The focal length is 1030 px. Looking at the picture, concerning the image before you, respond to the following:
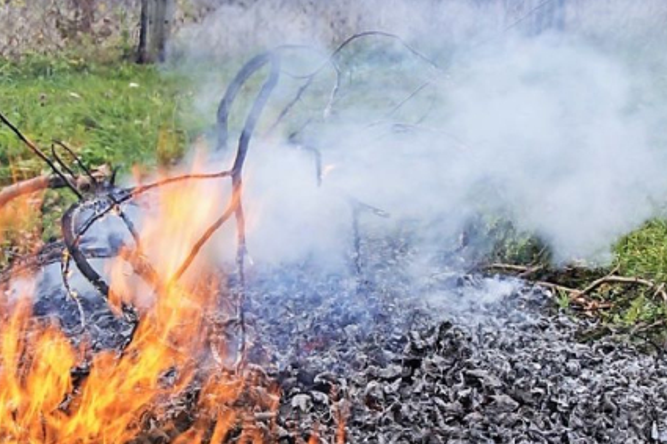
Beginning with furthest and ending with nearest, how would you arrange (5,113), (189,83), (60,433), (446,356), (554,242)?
1. (189,83)
2. (5,113)
3. (554,242)
4. (446,356)
5. (60,433)

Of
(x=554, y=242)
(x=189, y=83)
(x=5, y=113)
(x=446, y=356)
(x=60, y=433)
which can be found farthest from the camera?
(x=189, y=83)

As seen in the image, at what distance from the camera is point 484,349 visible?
449 centimetres

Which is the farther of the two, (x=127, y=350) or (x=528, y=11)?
(x=528, y=11)

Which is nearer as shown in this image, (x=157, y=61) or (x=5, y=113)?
(x=5, y=113)

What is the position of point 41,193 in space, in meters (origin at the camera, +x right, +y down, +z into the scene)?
(-1.89, -0.18, 6.56)

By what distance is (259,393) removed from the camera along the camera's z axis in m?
4.02

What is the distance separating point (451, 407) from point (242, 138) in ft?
4.51

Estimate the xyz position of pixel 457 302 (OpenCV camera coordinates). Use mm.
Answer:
(617, 401, 5168)

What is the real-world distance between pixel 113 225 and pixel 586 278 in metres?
2.59

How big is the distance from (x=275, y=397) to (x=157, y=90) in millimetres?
6256

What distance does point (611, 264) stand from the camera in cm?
588

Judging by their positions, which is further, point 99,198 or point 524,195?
point 524,195

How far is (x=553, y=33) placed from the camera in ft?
30.0

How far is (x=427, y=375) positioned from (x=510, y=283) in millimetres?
1424

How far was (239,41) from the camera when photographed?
11.4m

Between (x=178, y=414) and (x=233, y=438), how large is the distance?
231 mm

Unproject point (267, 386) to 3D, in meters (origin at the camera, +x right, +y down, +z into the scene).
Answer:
(-0.27, 0.67, 4.11)

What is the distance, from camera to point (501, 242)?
5883mm

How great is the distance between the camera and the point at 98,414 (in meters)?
3.79

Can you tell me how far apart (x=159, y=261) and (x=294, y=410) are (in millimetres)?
1170

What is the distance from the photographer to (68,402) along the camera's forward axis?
382 centimetres

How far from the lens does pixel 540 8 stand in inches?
357
